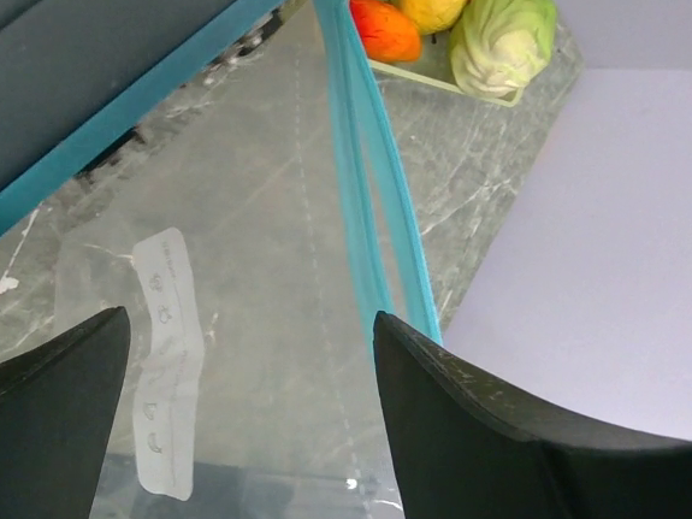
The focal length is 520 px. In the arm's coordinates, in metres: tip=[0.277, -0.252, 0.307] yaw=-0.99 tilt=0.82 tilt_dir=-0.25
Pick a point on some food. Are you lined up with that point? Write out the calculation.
Food: pixel (504, 30)
Where the gripper would land if it went straight down: (7, 161)
Error right in the picture ≈ 0.367 m
Error up in the picture ≈ 0.094 m
Picture right, in the arm's axes = (cos(yaw), sin(yaw)) = (cos(-0.99), sin(-0.99)) = (0.549, -0.836)
Picture up, in the arm's axes = (-sin(yaw), cos(yaw)) = (0.836, 0.549)
Move = error right * picture right + error up * picture up = 0.367 * (0.549, -0.836) + 0.094 * (0.836, 0.549) = (0.280, -0.255) m
Goal = tip + move = (0.277, -0.252) + (0.280, -0.255) = (0.557, -0.507) m
Length of the move = sqrt(0.280^2 + (-0.255)^2) = 0.379 m
Lined up (within 0.02 m)? 0.379 >= 0.02, so no
